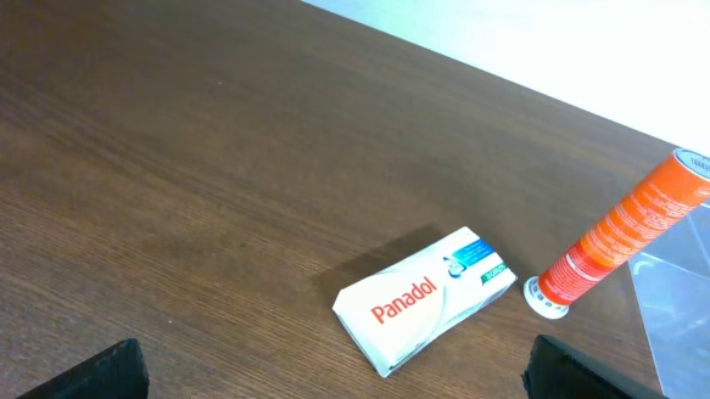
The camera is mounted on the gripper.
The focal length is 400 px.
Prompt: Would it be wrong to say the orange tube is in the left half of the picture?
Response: yes

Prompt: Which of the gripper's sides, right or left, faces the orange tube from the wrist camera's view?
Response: right

